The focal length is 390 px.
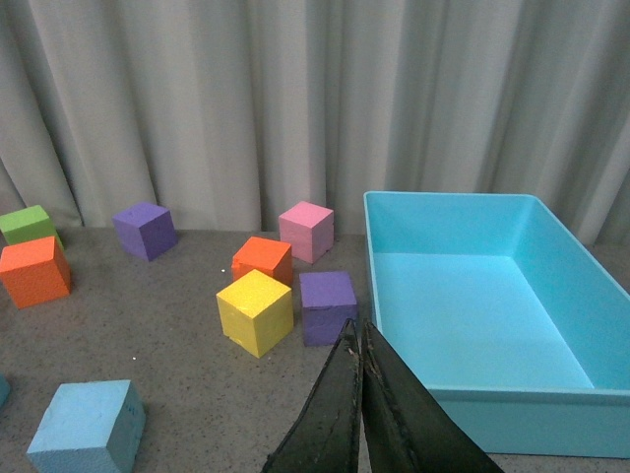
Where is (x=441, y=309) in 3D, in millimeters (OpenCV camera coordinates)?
(158, 86, 491)

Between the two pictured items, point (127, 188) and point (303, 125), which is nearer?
point (303, 125)

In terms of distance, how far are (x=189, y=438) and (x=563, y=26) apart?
66.8cm

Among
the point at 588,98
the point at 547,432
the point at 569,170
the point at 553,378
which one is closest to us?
the point at 547,432

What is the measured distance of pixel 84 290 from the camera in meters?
0.531

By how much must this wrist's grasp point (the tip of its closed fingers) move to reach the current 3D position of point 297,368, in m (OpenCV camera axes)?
(-0.027, 0.112, 0.317)

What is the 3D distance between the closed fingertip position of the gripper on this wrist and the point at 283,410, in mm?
310

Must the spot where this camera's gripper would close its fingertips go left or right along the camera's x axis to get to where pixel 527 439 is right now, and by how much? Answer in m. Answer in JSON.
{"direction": "right", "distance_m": 0.164}

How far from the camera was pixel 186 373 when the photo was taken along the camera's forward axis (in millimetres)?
411

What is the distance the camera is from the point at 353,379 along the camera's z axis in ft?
0.253

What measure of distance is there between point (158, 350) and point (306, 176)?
1.054ft

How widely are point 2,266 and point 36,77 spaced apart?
28.5 centimetres

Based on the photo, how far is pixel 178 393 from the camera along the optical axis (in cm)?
39.2

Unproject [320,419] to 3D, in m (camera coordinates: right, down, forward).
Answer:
(0.001, 0.031, 0.067)

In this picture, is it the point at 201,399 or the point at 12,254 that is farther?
the point at 12,254

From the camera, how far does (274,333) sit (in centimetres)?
43.4

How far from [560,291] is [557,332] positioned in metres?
0.049

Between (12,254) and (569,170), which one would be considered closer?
(12,254)

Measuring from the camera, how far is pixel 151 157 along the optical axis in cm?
62.4

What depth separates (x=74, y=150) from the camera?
611 millimetres

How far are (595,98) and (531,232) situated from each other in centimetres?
21.5

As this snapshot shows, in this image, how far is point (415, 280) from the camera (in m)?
0.543

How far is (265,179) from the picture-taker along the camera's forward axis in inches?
25.47

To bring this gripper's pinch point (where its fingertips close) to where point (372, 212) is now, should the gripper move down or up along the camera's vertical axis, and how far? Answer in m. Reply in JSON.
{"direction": "up", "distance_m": 0.064}

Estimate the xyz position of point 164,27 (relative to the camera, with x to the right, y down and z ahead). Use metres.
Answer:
(-0.196, -0.279, 0.506)

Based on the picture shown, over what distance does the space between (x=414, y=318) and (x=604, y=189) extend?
0.394 m

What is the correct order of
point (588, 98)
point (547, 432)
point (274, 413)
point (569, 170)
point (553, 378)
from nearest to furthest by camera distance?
point (547, 432) → point (274, 413) → point (553, 378) → point (588, 98) → point (569, 170)
